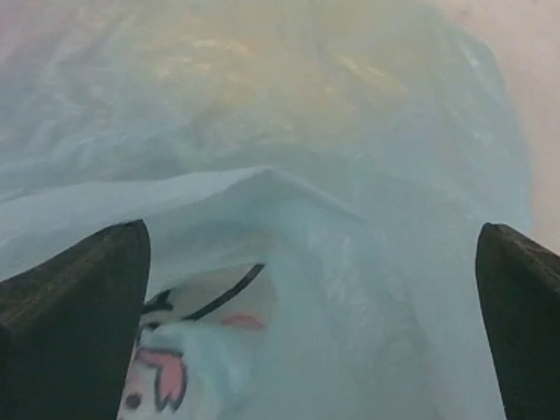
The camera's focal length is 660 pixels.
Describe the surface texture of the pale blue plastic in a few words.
Thin, wrinkled and slightly shiny

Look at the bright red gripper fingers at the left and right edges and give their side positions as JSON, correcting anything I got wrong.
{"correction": "The gripper fingers are dark, not bright red", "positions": ["left edge", "right edge"]}

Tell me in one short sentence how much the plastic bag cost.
The photo can't show what the bag cost.

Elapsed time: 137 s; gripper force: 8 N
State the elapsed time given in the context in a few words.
137 s

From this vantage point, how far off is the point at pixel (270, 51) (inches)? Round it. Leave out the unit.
11

